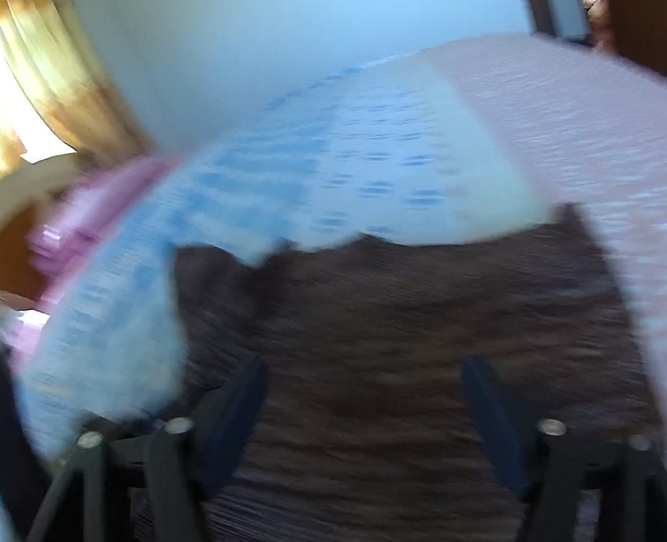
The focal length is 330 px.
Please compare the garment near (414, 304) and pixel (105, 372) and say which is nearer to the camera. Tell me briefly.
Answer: The garment near (414, 304) is closest.
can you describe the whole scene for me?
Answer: a dark brownish-black cloth lies on a bed with a patterned blue, white and pale pink cover. there's something pink and a yellowish curtain over on the left, with a light blue wall behind. black gripper parts show along the bottom, and the whole photo is pretty blurry.
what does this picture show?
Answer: it's a blurry shot of a dark piece of fabric spread out on a bed, with gripper fingers at the bottom.
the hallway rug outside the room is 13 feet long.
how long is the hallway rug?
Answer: the hallway rug is 13 feet long.
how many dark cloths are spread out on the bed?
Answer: just one
